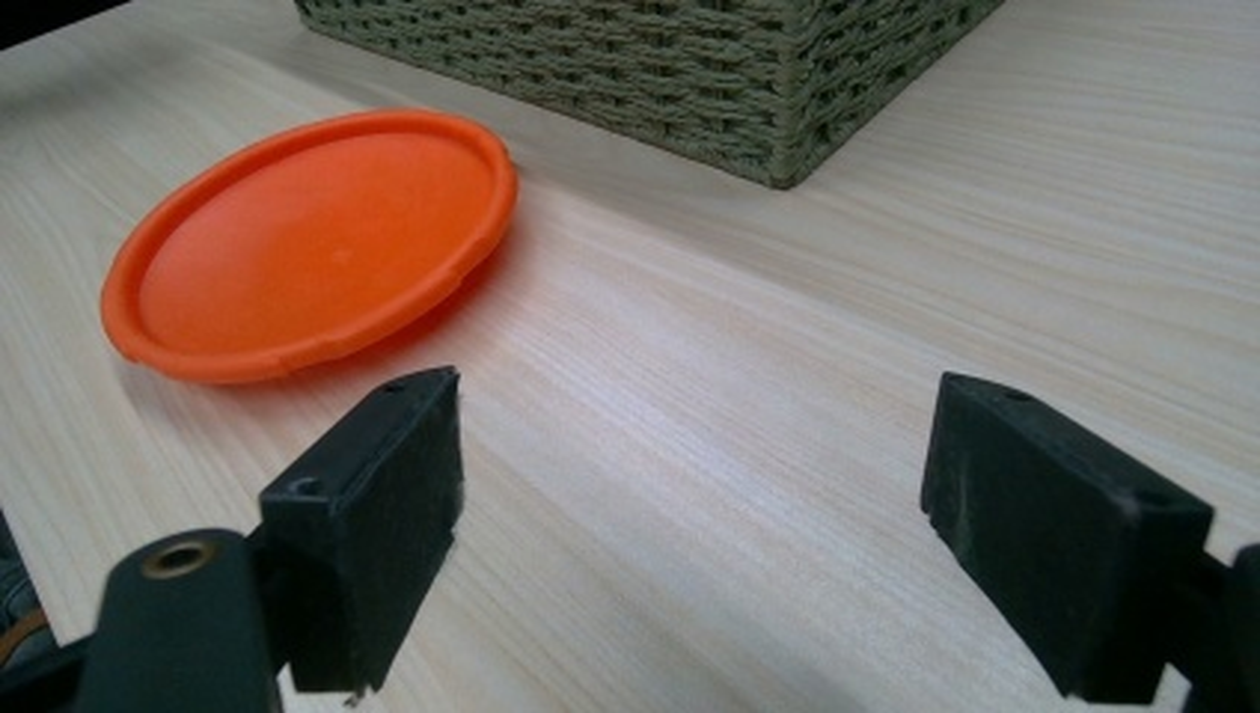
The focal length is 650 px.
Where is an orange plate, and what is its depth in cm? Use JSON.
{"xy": [331, 230], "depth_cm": 25.6}
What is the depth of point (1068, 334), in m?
0.18
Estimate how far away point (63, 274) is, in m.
0.28
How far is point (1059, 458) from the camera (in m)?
0.07
